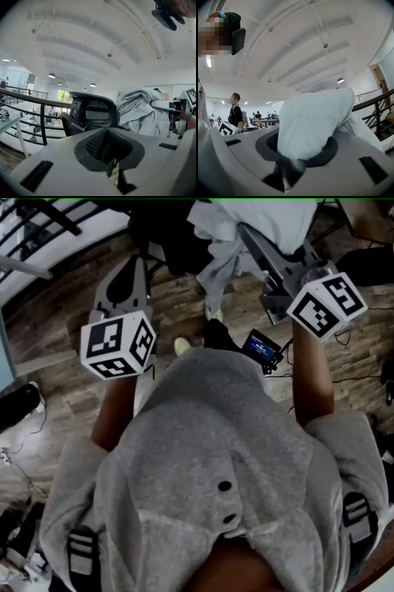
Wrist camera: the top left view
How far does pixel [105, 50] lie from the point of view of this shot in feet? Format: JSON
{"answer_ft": 8.4}
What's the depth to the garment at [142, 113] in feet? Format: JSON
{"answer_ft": 0.5}
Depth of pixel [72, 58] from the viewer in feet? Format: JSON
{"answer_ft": 11.7}
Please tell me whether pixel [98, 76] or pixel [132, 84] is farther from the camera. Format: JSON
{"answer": "pixel [98, 76]"}
